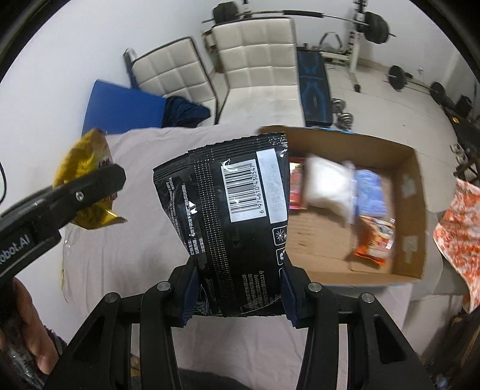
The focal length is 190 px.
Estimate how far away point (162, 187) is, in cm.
10.3
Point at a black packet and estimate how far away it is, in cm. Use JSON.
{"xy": [224, 194], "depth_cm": 9.6}
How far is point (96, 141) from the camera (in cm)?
7.9
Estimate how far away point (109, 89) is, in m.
0.58
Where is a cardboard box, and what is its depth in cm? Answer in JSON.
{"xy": [322, 243], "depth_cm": 33.7}
